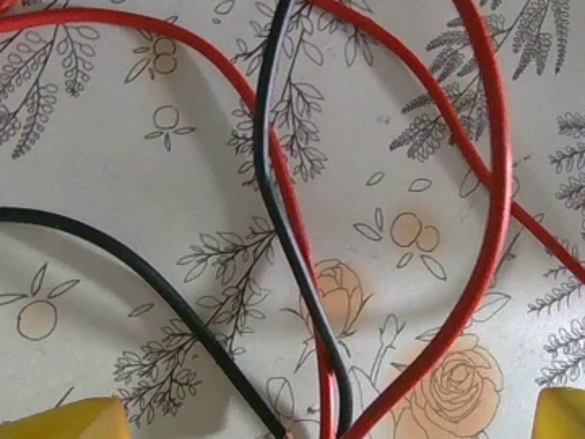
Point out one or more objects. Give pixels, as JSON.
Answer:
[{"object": "black cable", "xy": [260, 129]}, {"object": "red cable", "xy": [504, 163]}]

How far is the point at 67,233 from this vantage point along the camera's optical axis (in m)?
0.14

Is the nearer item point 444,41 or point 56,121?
point 56,121

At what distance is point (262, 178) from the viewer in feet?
0.46

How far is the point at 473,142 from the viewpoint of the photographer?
164mm

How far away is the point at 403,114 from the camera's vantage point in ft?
0.52

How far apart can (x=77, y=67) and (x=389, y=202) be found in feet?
0.26

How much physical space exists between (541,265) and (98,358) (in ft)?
0.37

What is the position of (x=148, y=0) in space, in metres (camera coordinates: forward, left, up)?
(0.147, 0.033, 0.051)

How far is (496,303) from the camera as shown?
0.16m

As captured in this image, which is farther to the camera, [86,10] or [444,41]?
[444,41]

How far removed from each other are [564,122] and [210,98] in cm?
9.7

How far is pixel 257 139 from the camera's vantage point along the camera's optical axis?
0.14m

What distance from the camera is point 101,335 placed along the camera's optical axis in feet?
0.46

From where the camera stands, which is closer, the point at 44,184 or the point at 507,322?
the point at 44,184

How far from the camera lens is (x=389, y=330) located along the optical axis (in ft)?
0.51

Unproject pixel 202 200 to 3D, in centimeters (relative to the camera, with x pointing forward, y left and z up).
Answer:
(14.7, 2.1, 0.4)

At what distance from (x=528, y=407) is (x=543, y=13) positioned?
0.351ft
